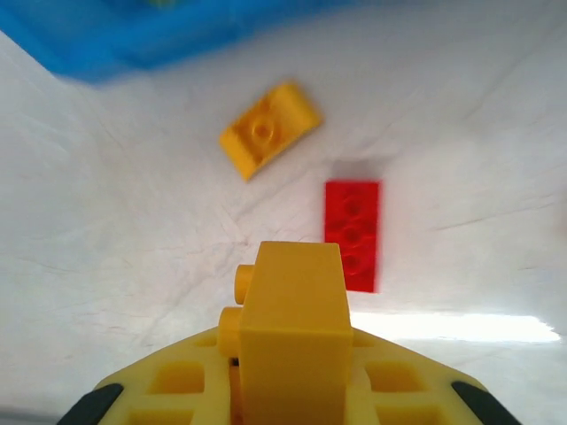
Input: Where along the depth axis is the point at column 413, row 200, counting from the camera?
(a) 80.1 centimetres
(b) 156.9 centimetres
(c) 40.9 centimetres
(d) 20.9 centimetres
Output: (d)
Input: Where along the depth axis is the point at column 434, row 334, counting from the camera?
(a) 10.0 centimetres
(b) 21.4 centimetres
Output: (b)
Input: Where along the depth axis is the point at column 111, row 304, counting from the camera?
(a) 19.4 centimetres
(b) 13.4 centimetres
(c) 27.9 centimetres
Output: (c)
